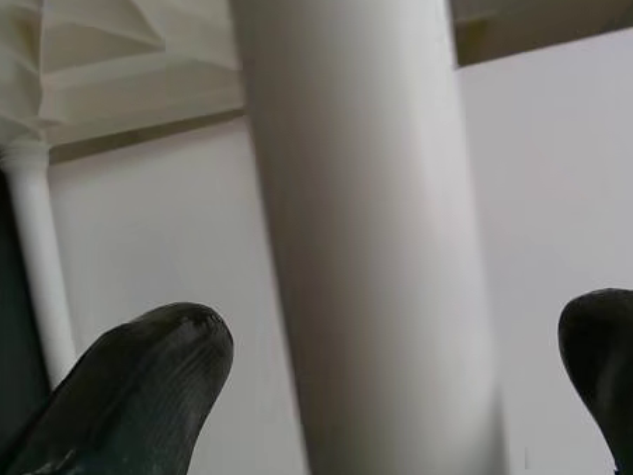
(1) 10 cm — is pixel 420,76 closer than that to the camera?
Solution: yep
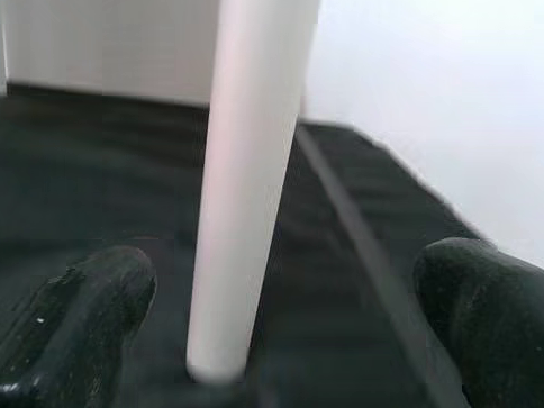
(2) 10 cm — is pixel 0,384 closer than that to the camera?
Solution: yep
